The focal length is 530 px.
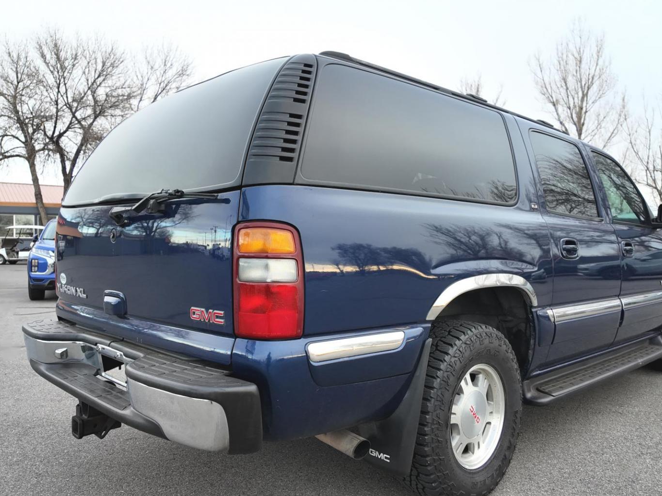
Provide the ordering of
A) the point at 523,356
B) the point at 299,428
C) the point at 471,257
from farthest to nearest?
the point at 523,356 → the point at 471,257 → the point at 299,428

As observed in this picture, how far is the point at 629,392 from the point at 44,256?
909 cm

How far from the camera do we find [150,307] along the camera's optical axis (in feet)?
7.15

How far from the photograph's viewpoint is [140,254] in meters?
2.21

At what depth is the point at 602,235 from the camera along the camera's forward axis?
3368 millimetres

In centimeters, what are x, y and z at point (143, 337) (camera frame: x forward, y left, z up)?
(218, 78, -37)

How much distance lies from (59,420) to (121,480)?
1.11 metres

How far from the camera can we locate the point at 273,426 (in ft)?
5.91

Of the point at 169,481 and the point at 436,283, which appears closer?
the point at 436,283

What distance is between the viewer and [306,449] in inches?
117

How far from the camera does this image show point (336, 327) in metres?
1.88

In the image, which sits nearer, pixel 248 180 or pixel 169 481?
pixel 248 180

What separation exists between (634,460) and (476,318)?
1.20m

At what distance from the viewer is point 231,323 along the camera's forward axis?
184 cm

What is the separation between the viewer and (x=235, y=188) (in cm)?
190

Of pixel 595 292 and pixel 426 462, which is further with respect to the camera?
pixel 595 292

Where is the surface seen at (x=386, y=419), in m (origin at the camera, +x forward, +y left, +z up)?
(2.10, -0.22, -0.69)

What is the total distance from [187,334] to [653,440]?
9.28ft

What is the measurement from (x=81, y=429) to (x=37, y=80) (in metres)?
29.7

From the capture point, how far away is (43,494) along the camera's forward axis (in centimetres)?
243

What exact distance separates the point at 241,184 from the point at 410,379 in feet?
3.32

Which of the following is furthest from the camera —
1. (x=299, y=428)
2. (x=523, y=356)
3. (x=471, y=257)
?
(x=523, y=356)

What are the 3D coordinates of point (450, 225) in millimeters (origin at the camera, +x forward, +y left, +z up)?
(2295, -522, 100)
